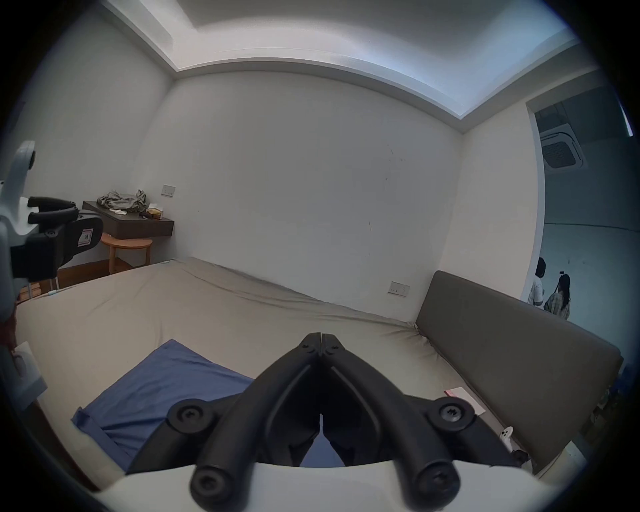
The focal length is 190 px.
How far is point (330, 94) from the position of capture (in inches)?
48.34

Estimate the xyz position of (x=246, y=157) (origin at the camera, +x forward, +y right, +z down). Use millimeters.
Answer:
(1303, -580, -785)

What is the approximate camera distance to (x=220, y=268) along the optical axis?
4.466 feet

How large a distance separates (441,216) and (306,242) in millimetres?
1136

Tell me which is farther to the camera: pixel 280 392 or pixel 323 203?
pixel 323 203

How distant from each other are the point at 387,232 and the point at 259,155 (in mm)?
1150

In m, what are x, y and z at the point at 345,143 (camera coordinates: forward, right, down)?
(1.290, 0.199, -0.874)

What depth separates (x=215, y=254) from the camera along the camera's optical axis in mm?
1401

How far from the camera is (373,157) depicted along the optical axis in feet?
4.275

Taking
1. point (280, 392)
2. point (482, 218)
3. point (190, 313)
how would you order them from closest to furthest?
point (280, 392) → point (190, 313) → point (482, 218)

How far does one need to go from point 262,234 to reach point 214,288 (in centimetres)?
54.2

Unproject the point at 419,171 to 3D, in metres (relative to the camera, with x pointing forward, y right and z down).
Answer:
(1.311, 0.809, -0.689)

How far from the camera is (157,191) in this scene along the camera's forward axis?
1.332 metres

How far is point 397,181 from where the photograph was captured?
132.5cm

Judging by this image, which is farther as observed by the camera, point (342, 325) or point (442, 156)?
point (442, 156)

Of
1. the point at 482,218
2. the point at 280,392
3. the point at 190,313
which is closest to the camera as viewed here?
the point at 280,392

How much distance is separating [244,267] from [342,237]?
30.81 inches

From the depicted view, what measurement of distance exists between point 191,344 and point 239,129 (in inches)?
62.29

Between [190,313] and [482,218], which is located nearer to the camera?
[190,313]

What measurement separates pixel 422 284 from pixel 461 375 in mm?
824

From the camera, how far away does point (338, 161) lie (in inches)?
51.56

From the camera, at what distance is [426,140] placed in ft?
4.171

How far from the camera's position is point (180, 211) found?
135.7 centimetres
